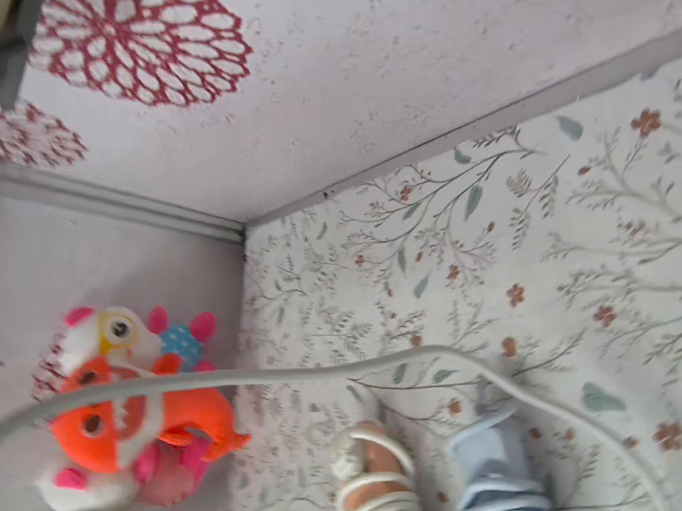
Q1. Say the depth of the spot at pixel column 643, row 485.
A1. 28 centimeters

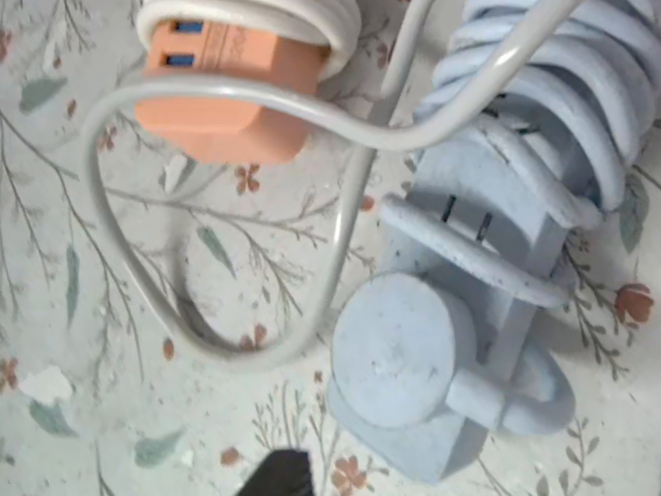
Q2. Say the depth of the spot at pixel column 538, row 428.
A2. 17 centimeters

